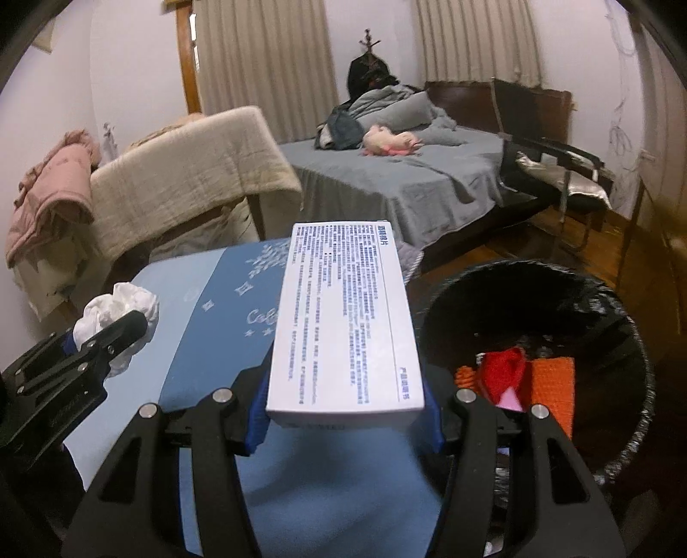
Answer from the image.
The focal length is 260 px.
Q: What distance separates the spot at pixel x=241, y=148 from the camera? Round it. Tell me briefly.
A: Looks like 26 inches.
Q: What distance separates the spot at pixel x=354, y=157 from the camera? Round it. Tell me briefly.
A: Looks like 48 inches.
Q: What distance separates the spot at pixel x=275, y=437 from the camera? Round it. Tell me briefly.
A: Looks like 8 inches.
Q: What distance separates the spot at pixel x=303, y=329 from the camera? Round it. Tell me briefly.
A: Looks like 4 inches.
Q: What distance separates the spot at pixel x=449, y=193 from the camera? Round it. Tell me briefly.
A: Looks like 39 inches.
